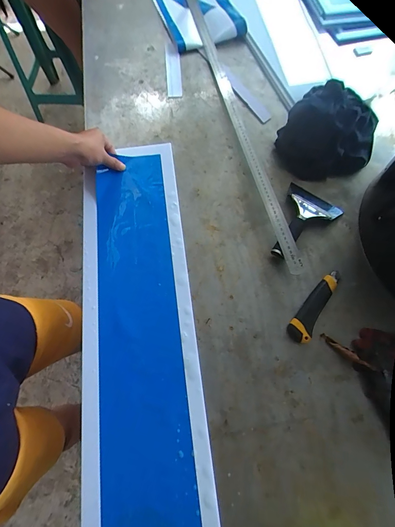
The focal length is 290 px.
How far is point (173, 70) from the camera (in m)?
0.760
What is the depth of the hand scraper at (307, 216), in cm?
59.2
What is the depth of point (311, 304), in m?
0.526
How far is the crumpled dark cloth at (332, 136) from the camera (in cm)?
65.0
